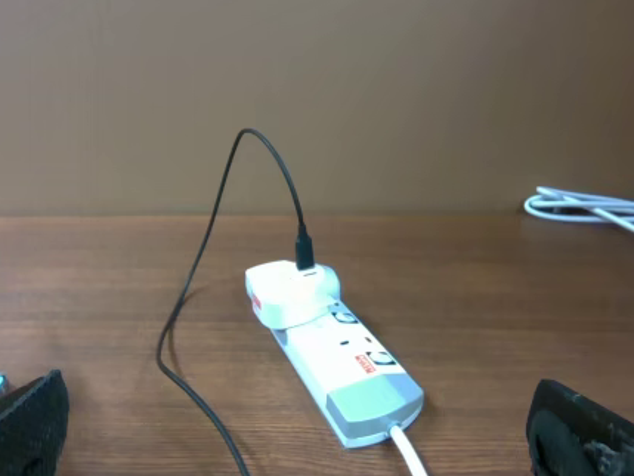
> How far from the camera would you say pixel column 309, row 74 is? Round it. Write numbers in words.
fifty-seven centimetres
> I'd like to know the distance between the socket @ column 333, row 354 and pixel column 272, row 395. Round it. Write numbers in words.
five centimetres
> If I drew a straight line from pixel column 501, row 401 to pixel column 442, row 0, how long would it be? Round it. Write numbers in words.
forty-three centimetres
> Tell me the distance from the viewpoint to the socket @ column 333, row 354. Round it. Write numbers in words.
thirty-five centimetres
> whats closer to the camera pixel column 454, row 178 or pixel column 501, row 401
pixel column 501, row 401
